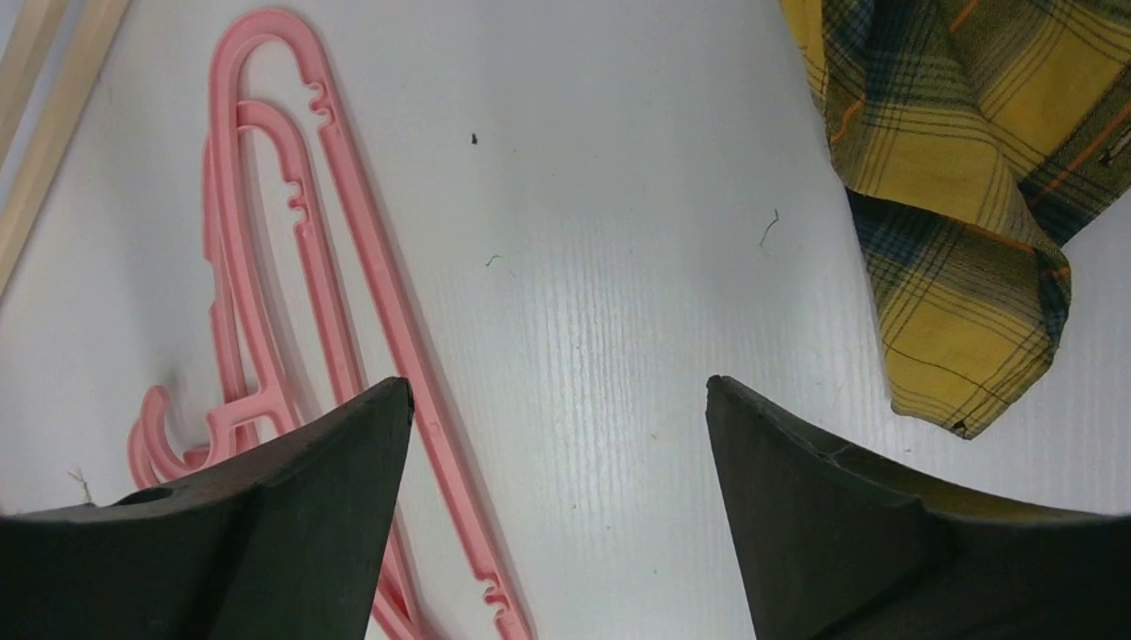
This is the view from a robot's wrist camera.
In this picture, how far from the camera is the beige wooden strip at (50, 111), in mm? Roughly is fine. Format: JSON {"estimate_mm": 366}
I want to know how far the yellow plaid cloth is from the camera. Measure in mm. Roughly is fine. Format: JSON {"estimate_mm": 206}
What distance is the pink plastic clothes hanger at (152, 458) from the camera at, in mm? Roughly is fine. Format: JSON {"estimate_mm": 410}
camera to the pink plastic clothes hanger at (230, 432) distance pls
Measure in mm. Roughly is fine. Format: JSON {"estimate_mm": 368}
